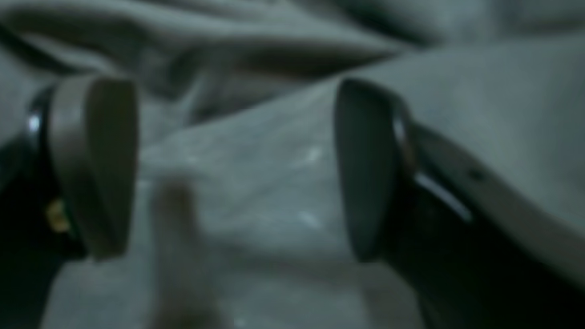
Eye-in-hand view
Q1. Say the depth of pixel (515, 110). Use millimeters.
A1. 149 mm

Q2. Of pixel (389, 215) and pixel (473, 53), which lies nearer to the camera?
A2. Pixel (389, 215)

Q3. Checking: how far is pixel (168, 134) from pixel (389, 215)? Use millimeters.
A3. 96 mm

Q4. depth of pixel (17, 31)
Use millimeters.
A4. 157 mm

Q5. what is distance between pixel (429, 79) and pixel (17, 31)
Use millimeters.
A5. 153 mm

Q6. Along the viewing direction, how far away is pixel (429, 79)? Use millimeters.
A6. 145 mm

